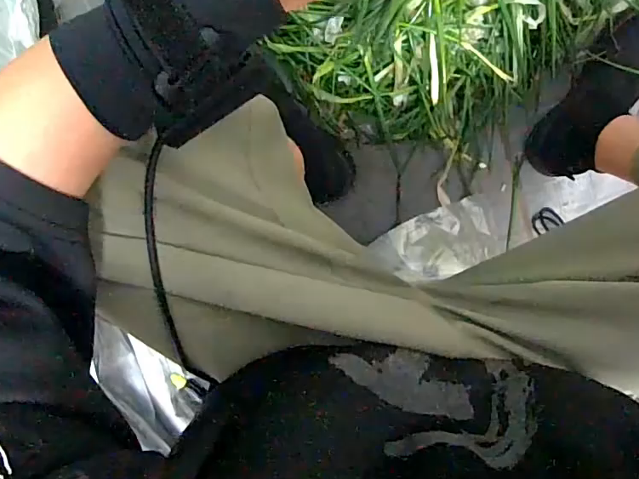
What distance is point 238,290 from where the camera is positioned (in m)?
0.348

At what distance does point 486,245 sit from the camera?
620mm

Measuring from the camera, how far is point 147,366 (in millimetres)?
638

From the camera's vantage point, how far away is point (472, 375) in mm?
393

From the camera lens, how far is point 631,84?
65.9 cm

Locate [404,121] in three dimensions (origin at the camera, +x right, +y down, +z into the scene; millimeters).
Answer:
(118, -163, 705)

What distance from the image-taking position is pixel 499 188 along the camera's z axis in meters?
0.752

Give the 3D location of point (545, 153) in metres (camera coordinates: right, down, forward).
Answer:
(0.340, -0.123, 0.724)

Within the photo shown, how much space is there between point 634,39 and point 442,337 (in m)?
0.540

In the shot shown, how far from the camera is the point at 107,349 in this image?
0.565 meters

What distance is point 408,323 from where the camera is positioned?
1.343 feet

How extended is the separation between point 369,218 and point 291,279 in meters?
0.437

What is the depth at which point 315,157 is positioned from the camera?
0.776 meters

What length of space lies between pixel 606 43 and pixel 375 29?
331mm

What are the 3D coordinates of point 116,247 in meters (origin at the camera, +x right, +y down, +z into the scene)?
(-0.118, 0.008, 0.288)
